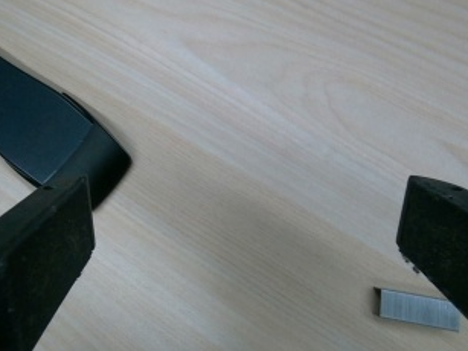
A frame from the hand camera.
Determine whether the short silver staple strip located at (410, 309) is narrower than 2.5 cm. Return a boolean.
true
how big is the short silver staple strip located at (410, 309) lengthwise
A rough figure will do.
3 cm.
